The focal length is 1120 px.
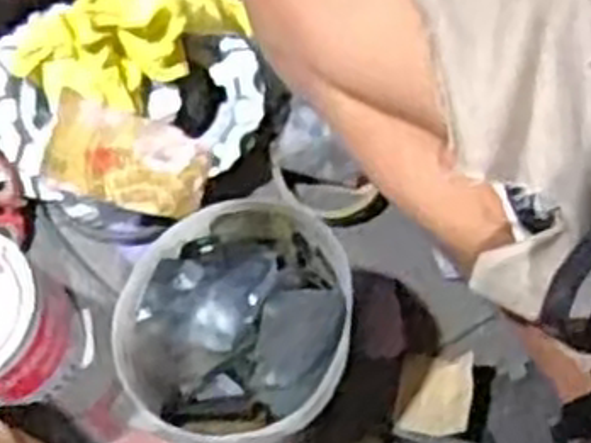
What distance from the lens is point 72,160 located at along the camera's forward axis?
2.685 ft

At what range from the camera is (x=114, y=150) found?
0.82 metres

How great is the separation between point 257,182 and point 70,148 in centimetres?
14.0

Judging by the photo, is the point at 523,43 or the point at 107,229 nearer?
the point at 523,43

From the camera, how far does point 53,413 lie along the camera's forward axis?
31.93 inches

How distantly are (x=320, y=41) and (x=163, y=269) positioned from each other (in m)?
0.21

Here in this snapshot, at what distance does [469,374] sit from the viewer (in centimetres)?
79.1

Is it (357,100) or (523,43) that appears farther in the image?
(357,100)

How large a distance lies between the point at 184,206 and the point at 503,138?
0.31 meters

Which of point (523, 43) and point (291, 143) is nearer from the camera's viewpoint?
point (523, 43)

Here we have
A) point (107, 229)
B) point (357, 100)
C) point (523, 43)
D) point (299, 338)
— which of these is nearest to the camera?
point (523, 43)

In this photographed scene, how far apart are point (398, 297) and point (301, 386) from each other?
0.370 feet

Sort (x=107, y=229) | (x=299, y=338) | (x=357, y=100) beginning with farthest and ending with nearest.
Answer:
(x=107, y=229)
(x=299, y=338)
(x=357, y=100)

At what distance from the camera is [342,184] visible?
85.1 centimetres

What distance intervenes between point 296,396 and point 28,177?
25.1 centimetres

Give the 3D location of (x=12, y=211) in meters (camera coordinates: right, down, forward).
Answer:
(-0.208, -0.007, 0.852)

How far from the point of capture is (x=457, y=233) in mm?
675

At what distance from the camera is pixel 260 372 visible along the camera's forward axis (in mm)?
773

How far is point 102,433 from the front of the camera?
2.650ft

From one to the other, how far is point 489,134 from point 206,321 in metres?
0.29

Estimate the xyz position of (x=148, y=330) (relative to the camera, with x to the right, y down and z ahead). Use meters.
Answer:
(-0.102, 0.076, 0.788)

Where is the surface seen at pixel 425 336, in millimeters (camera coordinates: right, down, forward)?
(96, 86, 822)

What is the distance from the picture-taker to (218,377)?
763 mm
